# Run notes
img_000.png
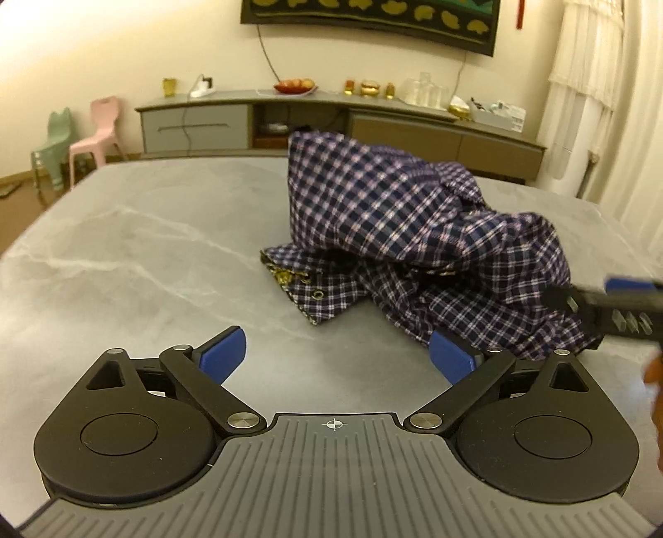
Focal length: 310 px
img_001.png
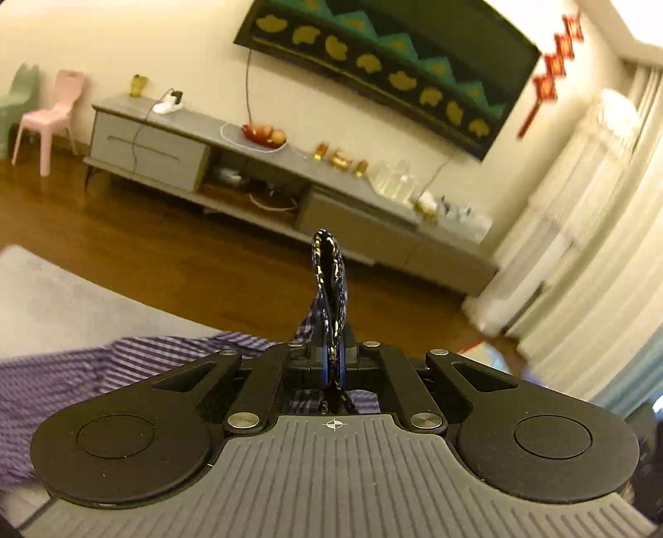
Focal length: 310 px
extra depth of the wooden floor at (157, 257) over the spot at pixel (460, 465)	109.8 centimetres
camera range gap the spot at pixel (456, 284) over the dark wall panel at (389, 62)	49.3 centimetres
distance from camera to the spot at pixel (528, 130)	156.2 centimetres
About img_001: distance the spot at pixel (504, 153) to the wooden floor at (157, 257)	197.2 centimetres
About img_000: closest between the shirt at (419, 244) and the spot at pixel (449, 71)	the shirt at (419, 244)
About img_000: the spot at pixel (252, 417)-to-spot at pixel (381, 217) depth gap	14.4 centimetres
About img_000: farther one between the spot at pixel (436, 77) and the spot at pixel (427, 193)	the spot at pixel (436, 77)
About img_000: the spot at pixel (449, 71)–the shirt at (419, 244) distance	188.0 centimetres
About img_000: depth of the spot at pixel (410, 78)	158.0 centimetres
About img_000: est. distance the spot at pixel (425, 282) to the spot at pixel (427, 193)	7.2 centimetres
